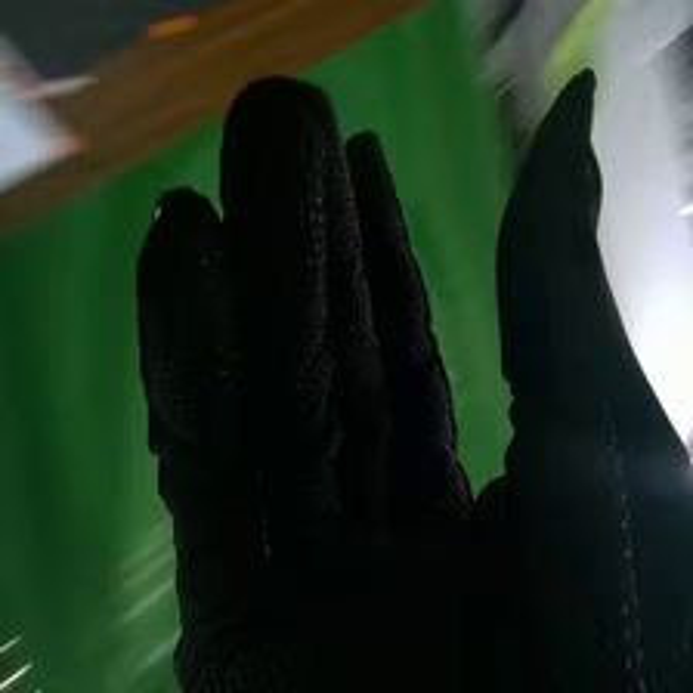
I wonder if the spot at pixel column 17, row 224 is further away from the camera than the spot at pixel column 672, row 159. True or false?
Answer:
false
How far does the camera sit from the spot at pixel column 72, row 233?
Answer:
0.452 m
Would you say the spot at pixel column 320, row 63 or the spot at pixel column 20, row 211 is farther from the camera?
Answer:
the spot at pixel column 320, row 63
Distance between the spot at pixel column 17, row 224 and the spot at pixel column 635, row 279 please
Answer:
3.196 m
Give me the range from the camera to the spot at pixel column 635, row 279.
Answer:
2.475 m
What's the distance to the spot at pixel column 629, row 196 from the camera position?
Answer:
2.496 m
